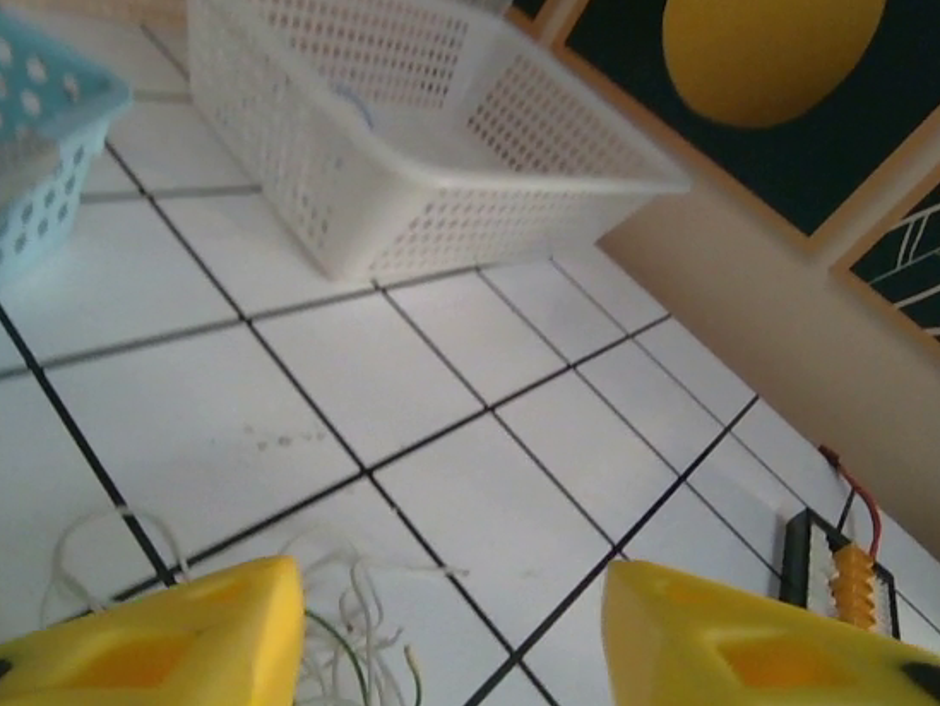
> From the wrist camera view, how far is the white basket at (410,191) from the fingertips in inches? Reply in plain English.
It's 9.8 inches.
